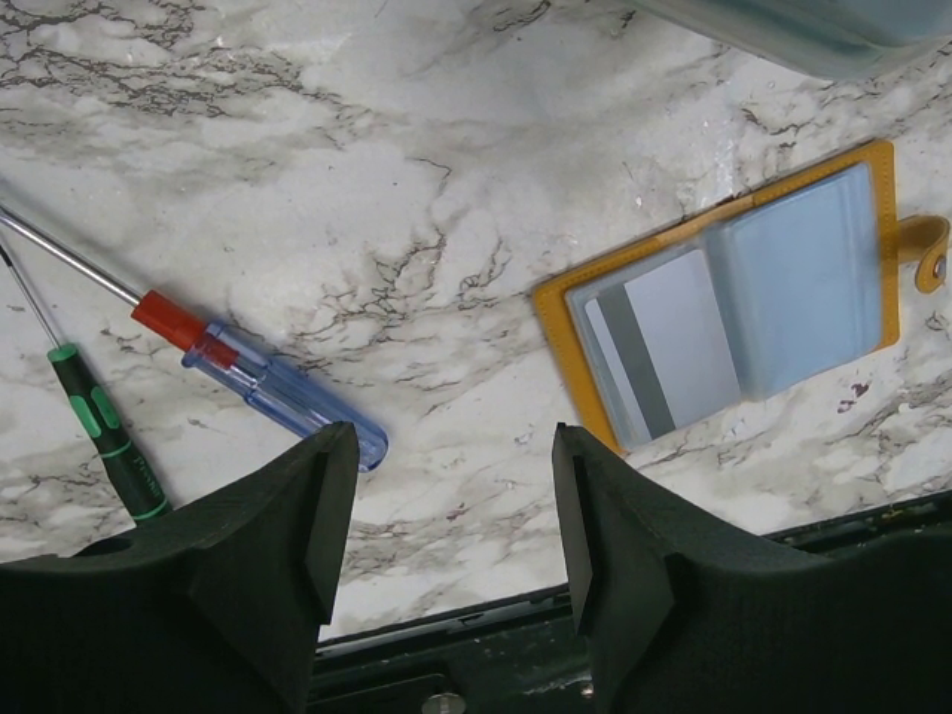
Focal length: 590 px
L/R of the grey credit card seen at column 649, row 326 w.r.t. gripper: right
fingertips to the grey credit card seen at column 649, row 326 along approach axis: 3.8 in
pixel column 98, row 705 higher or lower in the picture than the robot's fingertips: lower
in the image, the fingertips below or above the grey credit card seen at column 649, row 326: below
